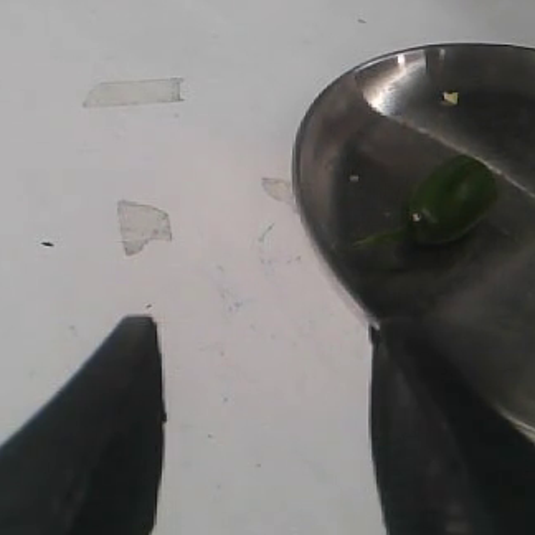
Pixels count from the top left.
I'm aiming for the green vegetable: left or right from here? Tell me briefly. -> Easy: right.
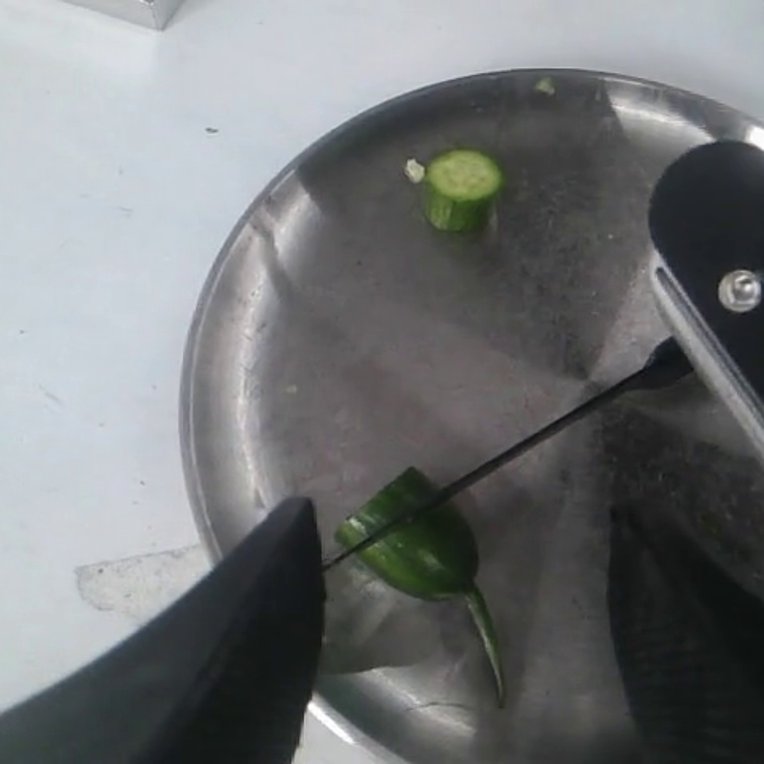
I'm aiming for the steel plate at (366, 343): left or right from here? Tell me briefly. -> Easy: left.
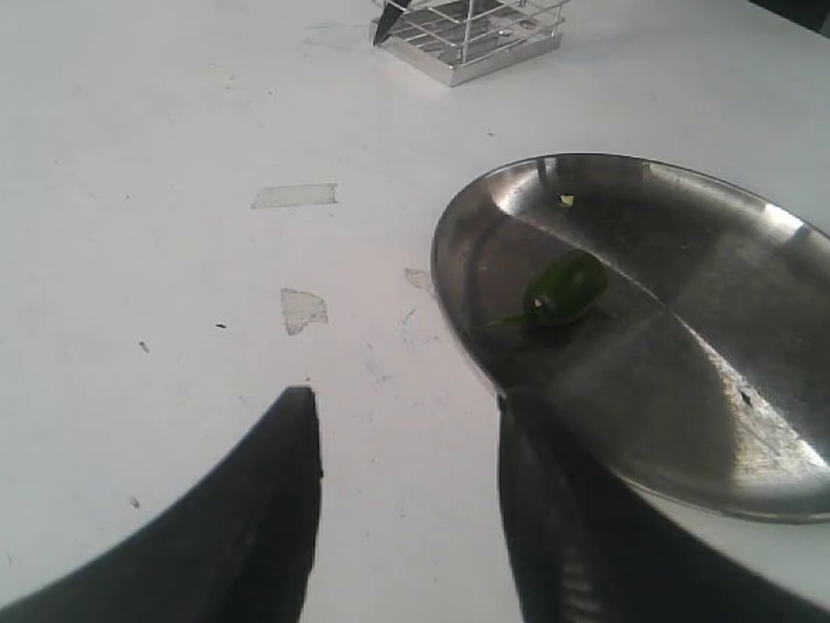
I'm aiming for the green vegetable: left or right from here? Tell me briefly. -> Easy: right.
